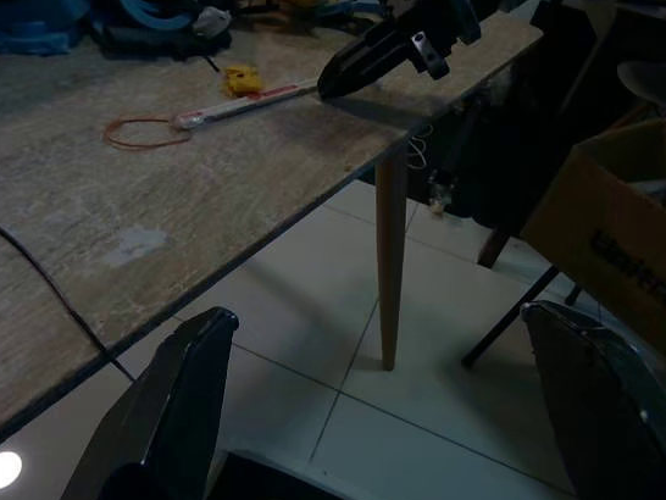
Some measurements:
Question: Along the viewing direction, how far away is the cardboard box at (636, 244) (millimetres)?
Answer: 731 mm.

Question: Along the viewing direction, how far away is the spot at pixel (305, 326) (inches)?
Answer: 42.6 in.

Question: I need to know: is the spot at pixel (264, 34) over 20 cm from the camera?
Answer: Yes.

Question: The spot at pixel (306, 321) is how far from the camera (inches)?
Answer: 43.1 in.

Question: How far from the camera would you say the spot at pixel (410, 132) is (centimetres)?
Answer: 36.3 cm.

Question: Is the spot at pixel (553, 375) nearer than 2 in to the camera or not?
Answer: No.

